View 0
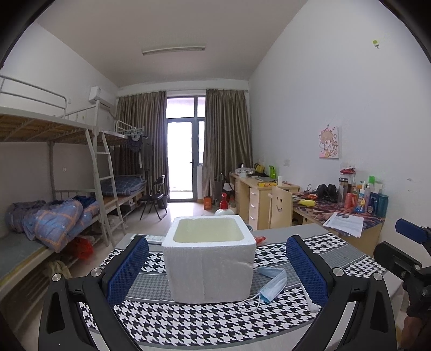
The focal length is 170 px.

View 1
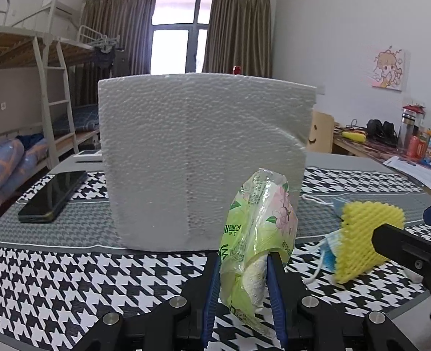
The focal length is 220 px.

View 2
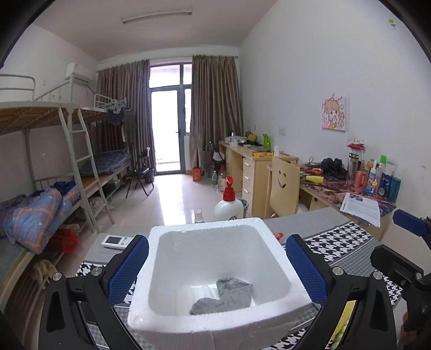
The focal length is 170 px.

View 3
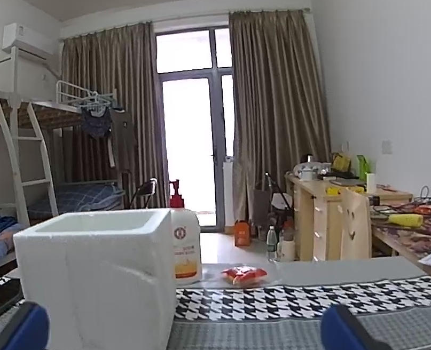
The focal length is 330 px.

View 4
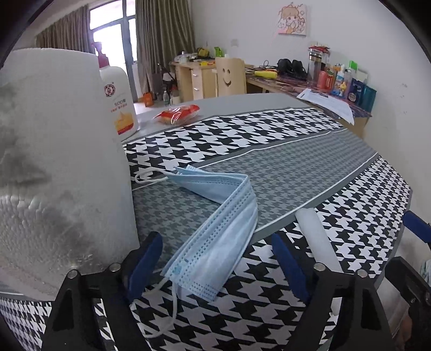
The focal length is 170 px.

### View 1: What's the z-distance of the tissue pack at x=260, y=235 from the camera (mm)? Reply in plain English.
The camera's distance to the tissue pack at x=260, y=235 comes out to 115 mm.

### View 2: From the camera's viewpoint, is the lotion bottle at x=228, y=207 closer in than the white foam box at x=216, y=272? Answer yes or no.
no

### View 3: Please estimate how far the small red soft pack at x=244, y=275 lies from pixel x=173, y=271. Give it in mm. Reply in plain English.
Taking depth into account, the small red soft pack at x=244, y=275 and pixel x=173, y=271 are 169 mm apart.

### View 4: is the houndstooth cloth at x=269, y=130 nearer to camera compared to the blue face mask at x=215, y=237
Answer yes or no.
no

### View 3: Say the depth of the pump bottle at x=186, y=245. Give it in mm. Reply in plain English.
The pump bottle at x=186, y=245 has a depth from the camera of 589 mm.

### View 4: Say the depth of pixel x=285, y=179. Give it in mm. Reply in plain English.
Pixel x=285, y=179 lies at roughly 189 mm from the camera.

